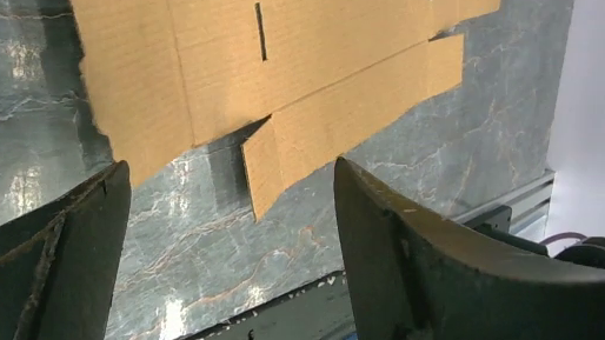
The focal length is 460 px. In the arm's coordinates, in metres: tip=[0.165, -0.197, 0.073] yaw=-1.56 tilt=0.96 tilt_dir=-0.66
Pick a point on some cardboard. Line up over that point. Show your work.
Cardboard: pixel (301, 25)
Where the gripper would land: (137, 144)
Offset right in the image ≈ 0.110 m
Offset up in the image ≈ 0.050 m
Image right, in the arm's axes = (cos(yaw), sin(yaw)) = (cos(-1.56), sin(-1.56)) = (0.011, -1.000)
Image up, in the arm's axes = (-sin(yaw), cos(yaw)) = (1.000, 0.011)
Move = offset right · image right + offset up · image up = 0.110 · (0.011, -1.000) + 0.050 · (1.000, 0.011) = (0.051, -0.109) m
Target = tip + move = (0.165, -0.197) + (0.051, -0.109) = (0.216, -0.306) m
Length of the move = √(0.051² + (-0.109)²) = 0.120 m
Lined up already (within 0.02 m)? 0.120 ≥ 0.02, so no
